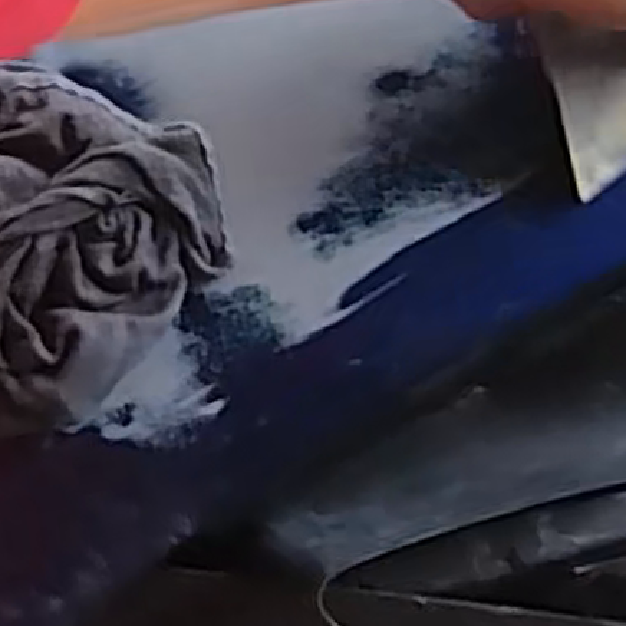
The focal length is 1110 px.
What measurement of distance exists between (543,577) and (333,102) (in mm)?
215

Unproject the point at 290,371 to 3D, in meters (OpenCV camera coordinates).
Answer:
(-0.010, 0.024, 0.484)

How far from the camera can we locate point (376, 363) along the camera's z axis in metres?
0.49

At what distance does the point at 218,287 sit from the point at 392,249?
0.255 feet

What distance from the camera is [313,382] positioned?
48.4 centimetres

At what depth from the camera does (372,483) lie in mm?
501

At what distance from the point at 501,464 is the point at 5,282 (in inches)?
8.94

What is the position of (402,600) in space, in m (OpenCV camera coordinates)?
(0.033, 0.111, 0.469)

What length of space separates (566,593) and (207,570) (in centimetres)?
14.2

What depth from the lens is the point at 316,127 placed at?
501mm

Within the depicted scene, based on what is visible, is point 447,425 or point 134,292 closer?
point 134,292

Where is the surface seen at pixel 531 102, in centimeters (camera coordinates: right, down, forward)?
(9.9, -9.6, 51.2)

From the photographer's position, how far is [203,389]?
0.48 m

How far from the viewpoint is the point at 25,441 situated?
0.47 metres

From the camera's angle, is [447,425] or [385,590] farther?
[447,425]

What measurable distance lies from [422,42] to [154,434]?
8.45 inches

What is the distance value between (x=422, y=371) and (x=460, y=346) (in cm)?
1.9

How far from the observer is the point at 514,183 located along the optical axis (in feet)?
1.65

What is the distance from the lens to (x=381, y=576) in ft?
1.55

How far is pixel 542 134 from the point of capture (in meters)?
0.51
